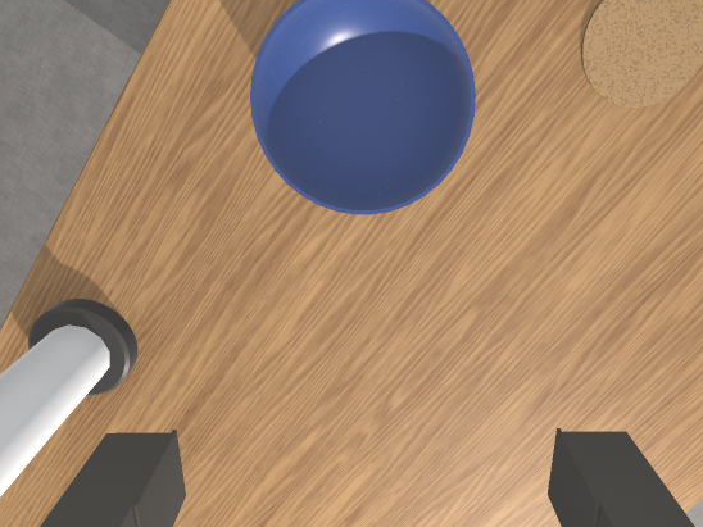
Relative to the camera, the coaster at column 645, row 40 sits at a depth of 38.4 centimetres.
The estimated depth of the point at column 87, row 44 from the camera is 120.0 centimetres.
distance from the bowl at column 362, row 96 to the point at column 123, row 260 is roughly 24.7 centimetres
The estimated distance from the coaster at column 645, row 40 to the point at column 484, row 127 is 12.6 centimetres.
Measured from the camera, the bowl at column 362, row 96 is 40.9 centimetres away.
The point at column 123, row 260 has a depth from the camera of 47.4 centimetres.
